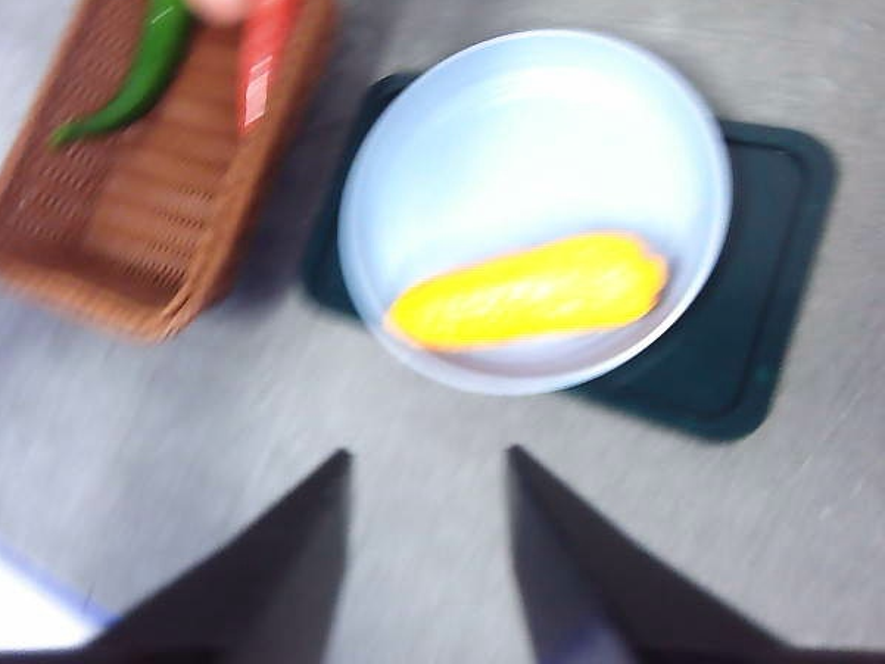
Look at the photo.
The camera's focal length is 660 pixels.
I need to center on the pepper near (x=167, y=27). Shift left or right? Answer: From what I can see, left.
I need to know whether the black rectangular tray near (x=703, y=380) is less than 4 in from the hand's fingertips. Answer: nope
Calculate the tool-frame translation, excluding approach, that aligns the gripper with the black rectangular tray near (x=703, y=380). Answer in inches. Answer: You'd move 5.2 in to the right and 3.0 in down.
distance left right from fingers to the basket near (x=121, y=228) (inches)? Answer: About 8.3 in to the left, I think.
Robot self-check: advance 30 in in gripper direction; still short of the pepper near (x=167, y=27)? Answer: nope
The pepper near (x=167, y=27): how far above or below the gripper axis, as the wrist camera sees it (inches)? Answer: Shift 3.4 in up to line up.
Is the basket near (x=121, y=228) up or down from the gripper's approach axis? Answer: In gripper coordinates, pointing straight at the basket near (x=121, y=228) requires the gripper to move down.
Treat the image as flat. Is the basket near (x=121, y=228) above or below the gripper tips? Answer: In the image, the basket near (x=121, y=228) is above the gripper tips.
